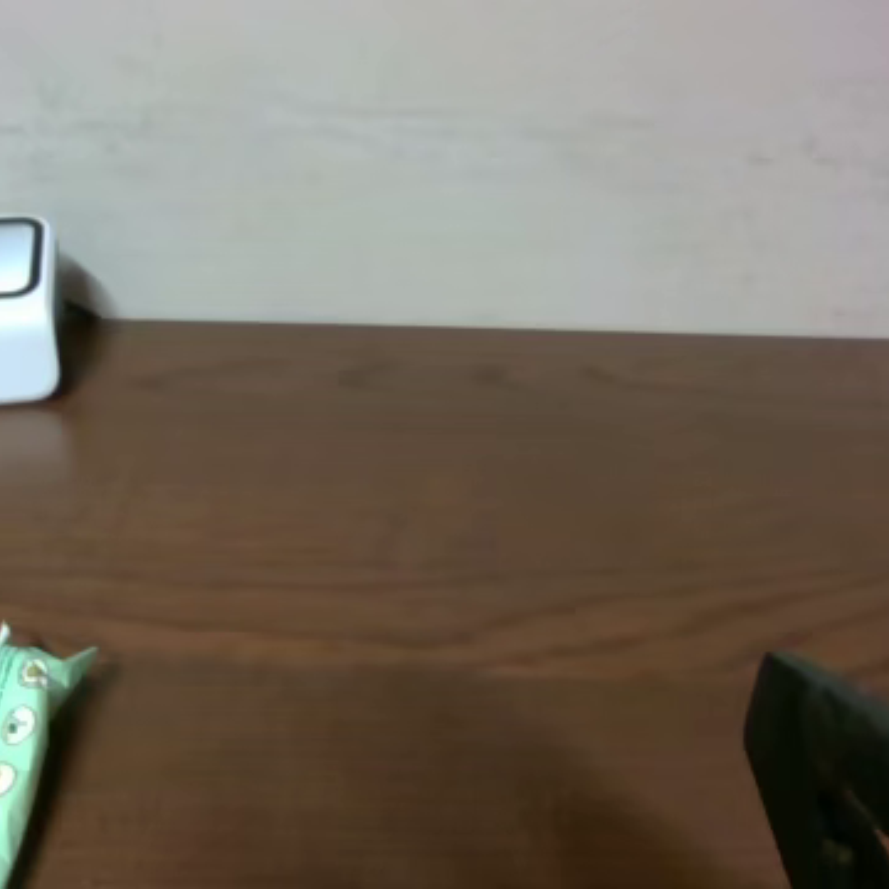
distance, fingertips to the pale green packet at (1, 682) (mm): 206
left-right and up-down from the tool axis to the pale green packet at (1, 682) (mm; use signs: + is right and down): (-110, 111)
